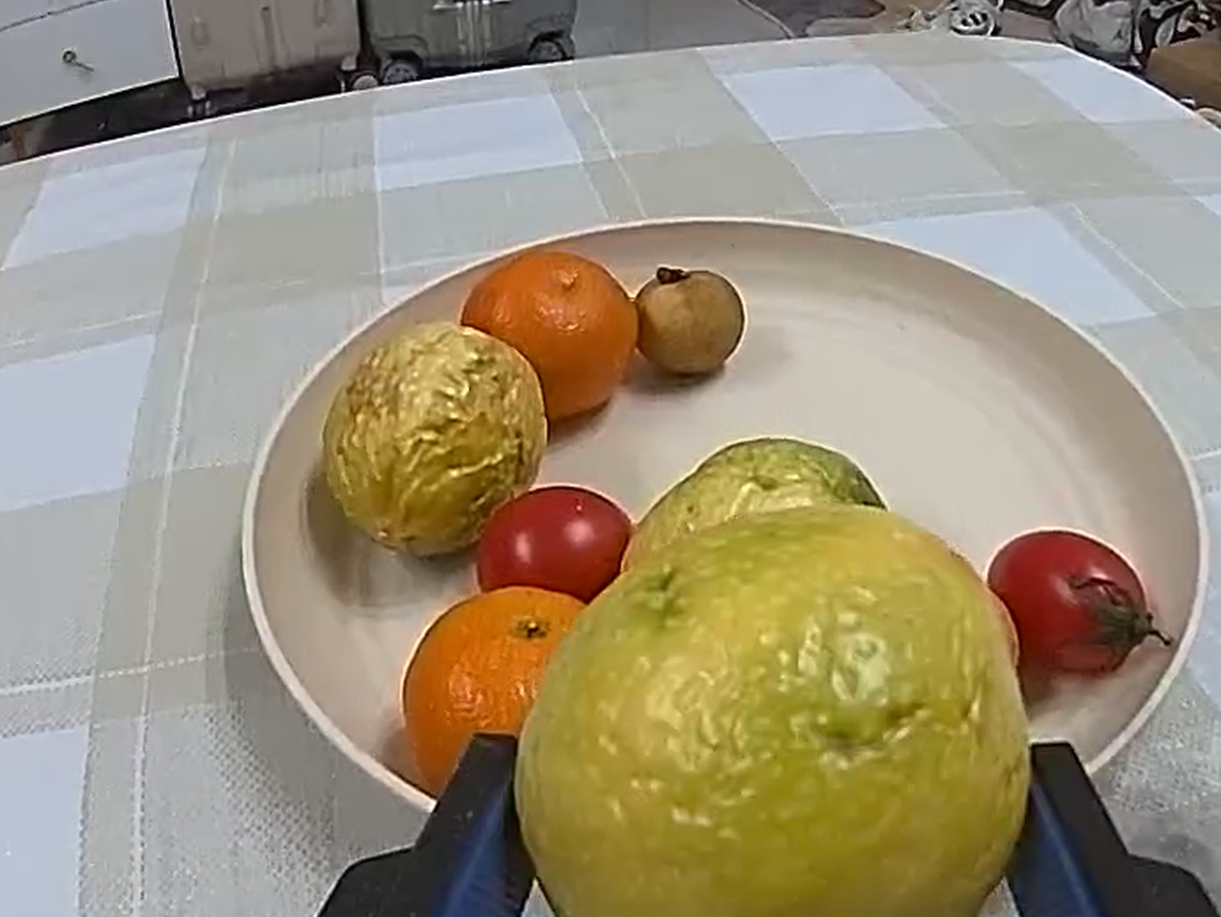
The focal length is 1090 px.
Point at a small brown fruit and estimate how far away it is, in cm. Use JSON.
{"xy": [694, 323], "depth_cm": 30.0}
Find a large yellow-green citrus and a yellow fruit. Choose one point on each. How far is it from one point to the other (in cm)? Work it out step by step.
Large yellow-green citrus: at (774, 746), depth: about 9.4 cm
Yellow fruit: at (439, 411), depth: about 22.8 cm
Offset across the image: about 8.2 cm
Depth offset = 22.8 - 9.4 = 13.4 cm
Distance = sqrt(offset across the image^2 + depth offset^2) = sqrt(8.2^2 + 13.4^2) = 15.7 cm
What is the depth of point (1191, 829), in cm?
21.1
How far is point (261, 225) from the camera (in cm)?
39.2
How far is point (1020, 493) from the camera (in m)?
0.282
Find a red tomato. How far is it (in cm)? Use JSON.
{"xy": [556, 539], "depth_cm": 22.0}
